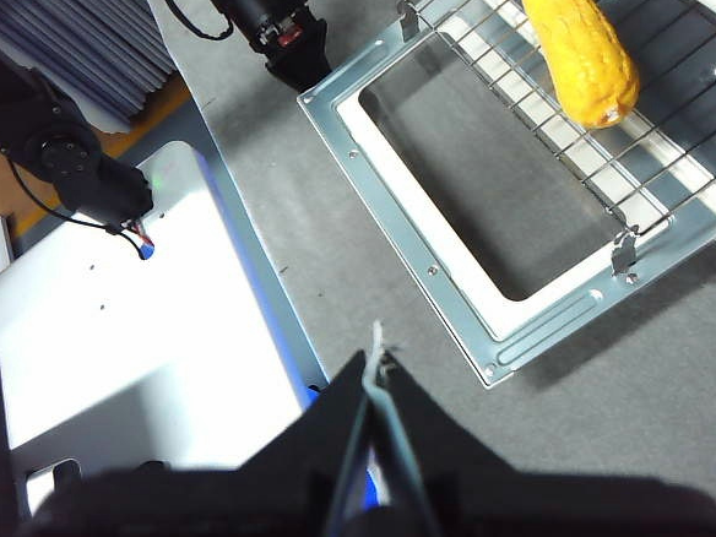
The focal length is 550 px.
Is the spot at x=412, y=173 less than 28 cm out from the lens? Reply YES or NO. NO
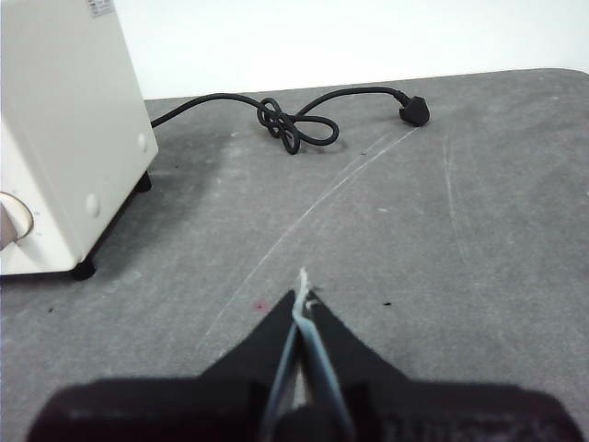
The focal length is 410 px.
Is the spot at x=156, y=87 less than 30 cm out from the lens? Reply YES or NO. NO
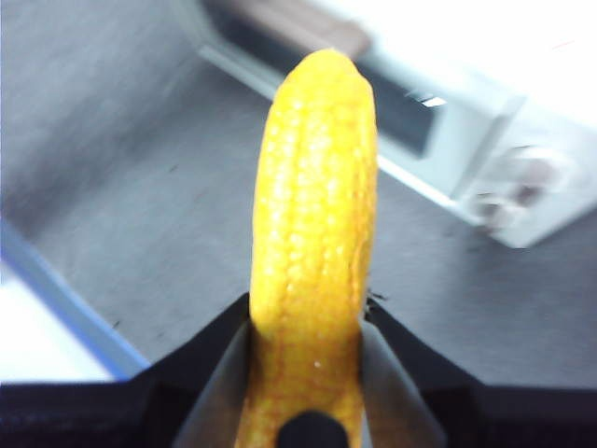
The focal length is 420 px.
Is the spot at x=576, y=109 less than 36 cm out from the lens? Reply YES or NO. YES
